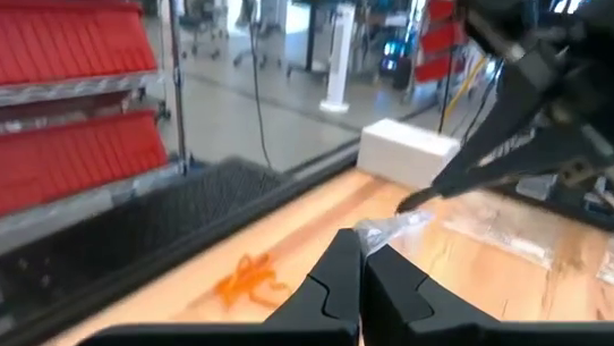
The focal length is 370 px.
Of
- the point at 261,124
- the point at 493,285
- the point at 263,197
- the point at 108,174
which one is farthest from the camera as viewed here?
the point at 261,124

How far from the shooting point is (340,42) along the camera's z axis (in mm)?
3355

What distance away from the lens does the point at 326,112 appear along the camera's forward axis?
342.5cm

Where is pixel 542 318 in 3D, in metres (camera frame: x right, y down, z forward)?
(0.269, 0.166, 0.401)

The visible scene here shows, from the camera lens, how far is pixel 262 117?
3158 mm

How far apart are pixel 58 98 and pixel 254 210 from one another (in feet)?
2.873

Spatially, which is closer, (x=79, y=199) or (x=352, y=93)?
(x=79, y=199)

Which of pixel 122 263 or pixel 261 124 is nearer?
pixel 122 263

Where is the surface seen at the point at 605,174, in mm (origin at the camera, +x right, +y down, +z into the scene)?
(155, 1, 182)

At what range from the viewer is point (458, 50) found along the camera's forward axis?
11.159 ft

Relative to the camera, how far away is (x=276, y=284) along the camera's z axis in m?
0.415

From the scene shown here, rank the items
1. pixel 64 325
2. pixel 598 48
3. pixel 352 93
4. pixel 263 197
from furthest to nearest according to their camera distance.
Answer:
1. pixel 352 93
2. pixel 263 197
3. pixel 64 325
4. pixel 598 48

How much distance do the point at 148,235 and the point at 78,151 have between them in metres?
0.614

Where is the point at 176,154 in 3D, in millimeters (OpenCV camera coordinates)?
(-515, -71, 1472)

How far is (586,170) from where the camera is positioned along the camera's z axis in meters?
0.180

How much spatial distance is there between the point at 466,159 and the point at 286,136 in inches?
103.11

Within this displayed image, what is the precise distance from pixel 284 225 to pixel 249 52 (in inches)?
190.62

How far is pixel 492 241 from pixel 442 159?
15.4cm

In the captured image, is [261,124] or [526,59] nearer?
[526,59]

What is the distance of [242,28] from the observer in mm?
5031

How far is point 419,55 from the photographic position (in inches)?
138.92

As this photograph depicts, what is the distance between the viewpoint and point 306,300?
0.063 metres

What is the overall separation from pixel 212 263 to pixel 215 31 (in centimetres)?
523.3
